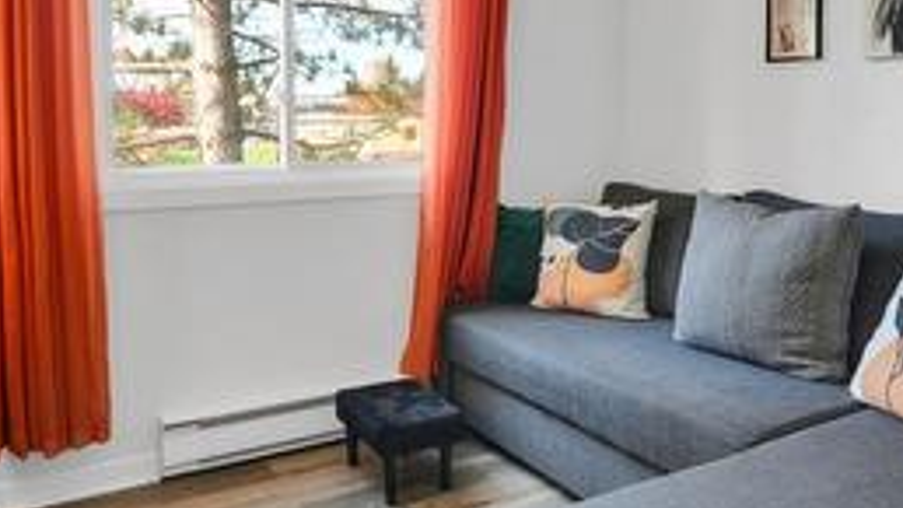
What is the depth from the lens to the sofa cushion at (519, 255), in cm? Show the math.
Edges: (522, 207), (510, 304)
Real size across the view ≈ 37.5 cm
Size in the image = √((522 − 510)² + (304 − 207)²) = 98 px
Focal length ≈ 840 px
Distance = focal length × real size ÷ size in the image = 840 × 37.5 ÷ 98 = 321.4 cm
